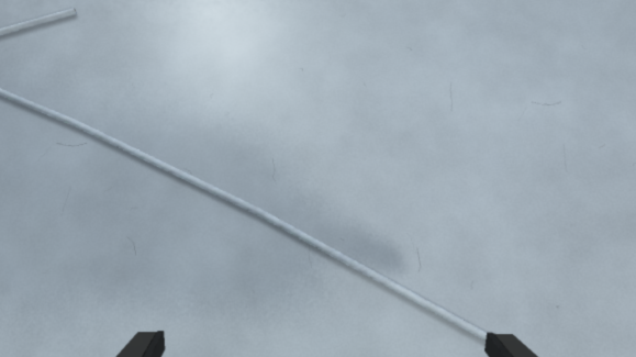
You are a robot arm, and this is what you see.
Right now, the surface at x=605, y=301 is 11.9 cm from the gripper tips.
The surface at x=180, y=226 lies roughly 8.7 cm from the fingertips.
